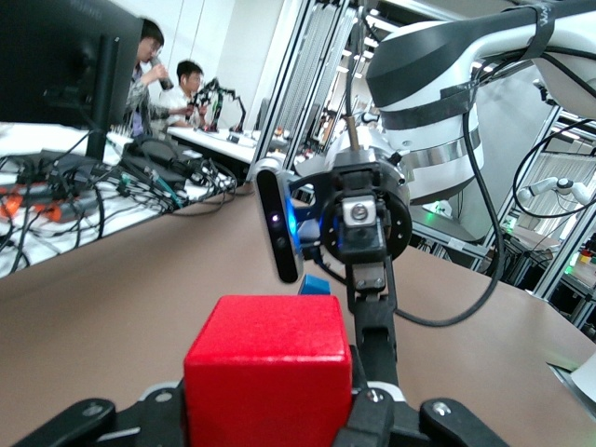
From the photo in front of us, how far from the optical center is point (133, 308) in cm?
49.5

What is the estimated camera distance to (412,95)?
14.57 inches

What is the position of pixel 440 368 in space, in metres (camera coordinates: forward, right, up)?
(0.628, 0.245, -0.246)

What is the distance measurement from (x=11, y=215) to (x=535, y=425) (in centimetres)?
89.5

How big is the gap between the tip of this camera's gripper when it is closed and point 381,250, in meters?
0.142

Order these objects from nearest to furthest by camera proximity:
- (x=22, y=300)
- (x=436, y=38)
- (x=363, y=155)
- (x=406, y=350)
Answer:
1. (x=363, y=155)
2. (x=436, y=38)
3. (x=22, y=300)
4. (x=406, y=350)

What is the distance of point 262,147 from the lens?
148.5 centimetres

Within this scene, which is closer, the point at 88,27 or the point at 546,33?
the point at 546,33

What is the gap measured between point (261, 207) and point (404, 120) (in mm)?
187

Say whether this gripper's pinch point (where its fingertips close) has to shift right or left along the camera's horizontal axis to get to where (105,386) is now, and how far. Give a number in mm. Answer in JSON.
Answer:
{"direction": "left", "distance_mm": 189}

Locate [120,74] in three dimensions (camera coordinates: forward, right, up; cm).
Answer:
(101.6, -51.2, 43.3)

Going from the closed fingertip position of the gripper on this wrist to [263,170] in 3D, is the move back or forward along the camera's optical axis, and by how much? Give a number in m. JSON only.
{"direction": "forward", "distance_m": 0.139}

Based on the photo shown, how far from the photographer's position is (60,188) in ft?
2.198

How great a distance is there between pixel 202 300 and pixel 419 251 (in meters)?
1.017

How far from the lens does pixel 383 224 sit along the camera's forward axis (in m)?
0.295

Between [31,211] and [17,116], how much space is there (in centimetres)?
25.2

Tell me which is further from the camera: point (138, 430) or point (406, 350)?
point (406, 350)

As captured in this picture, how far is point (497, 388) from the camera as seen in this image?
2.053ft

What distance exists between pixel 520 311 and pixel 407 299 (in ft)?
1.583

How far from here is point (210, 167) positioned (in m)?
1.290

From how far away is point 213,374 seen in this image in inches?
4.16

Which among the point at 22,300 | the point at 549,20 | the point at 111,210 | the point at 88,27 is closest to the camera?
the point at 549,20

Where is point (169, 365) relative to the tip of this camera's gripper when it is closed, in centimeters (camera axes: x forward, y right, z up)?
(25.7, -14.3, -10.0)

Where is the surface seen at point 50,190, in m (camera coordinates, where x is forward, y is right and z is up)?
(0.667, -0.467, 0.069)

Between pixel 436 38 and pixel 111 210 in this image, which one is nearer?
pixel 436 38

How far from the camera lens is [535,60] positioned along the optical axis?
42.9 cm

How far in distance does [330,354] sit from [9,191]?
752 millimetres
